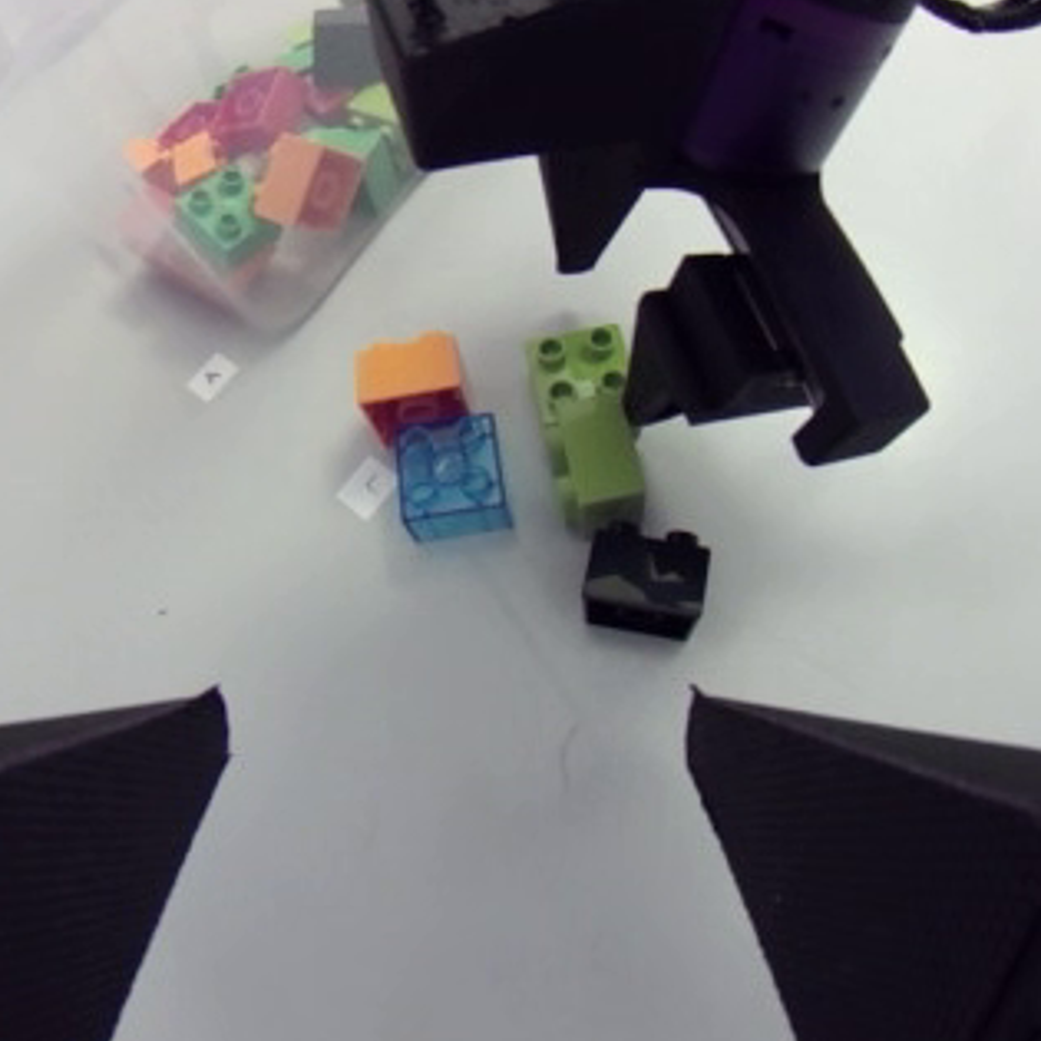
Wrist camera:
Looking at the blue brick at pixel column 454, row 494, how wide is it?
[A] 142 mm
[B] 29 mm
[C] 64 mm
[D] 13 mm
B
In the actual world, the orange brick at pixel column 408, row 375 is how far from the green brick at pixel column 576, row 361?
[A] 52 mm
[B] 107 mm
A
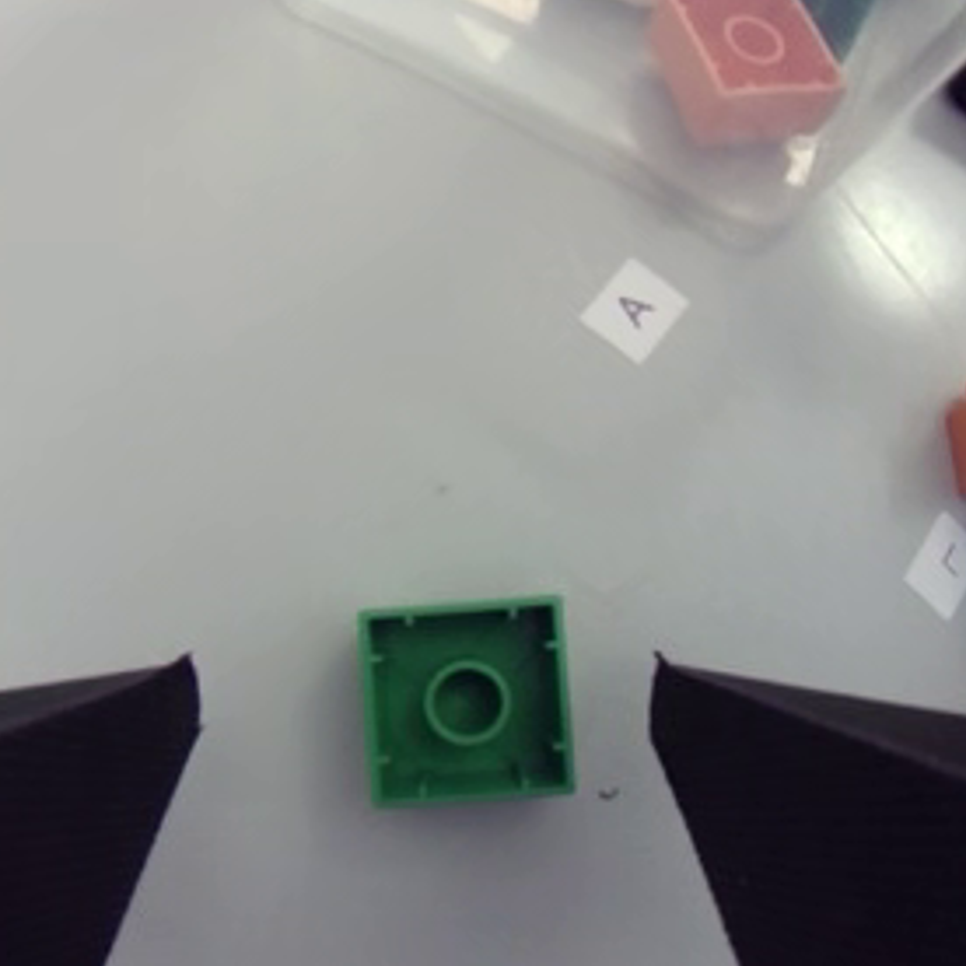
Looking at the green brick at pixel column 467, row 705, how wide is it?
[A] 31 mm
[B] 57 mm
A
